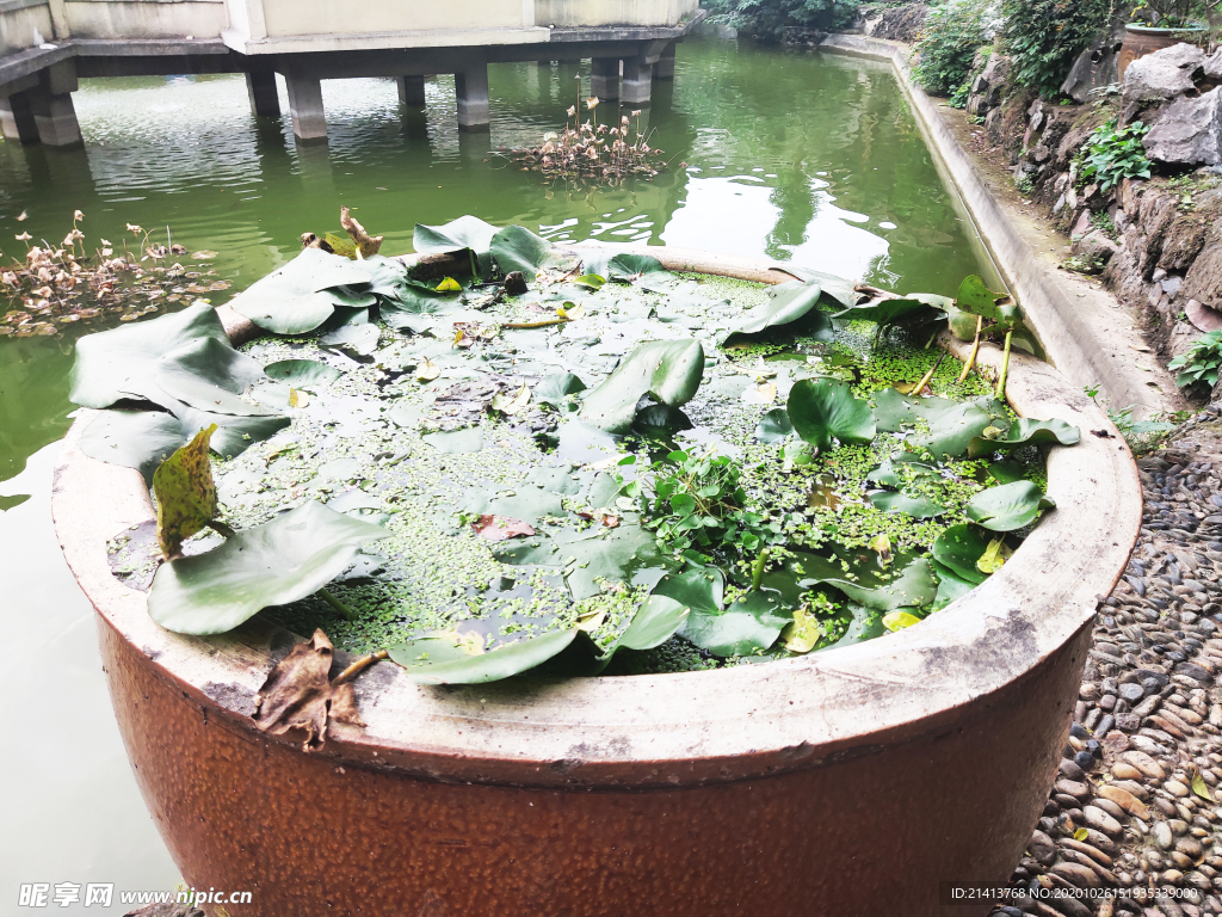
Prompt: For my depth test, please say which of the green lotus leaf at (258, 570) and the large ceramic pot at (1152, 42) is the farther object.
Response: the large ceramic pot

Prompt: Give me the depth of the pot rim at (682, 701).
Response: 44.1 in

